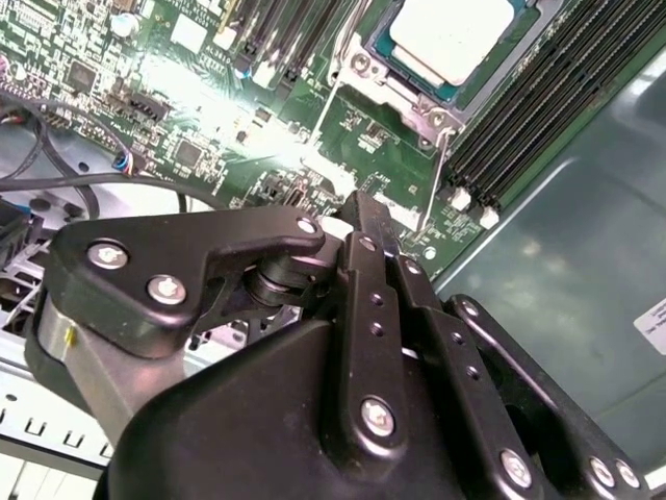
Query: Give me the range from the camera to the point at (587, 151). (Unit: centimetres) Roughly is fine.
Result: 20 centimetres
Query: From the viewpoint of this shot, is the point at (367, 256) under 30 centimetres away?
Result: yes
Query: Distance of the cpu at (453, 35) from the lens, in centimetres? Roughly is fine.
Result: 18 centimetres
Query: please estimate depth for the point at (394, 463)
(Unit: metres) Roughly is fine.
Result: 0.06 metres
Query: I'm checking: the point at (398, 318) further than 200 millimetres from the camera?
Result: no
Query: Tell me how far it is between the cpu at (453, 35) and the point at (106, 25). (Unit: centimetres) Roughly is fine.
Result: 16 centimetres
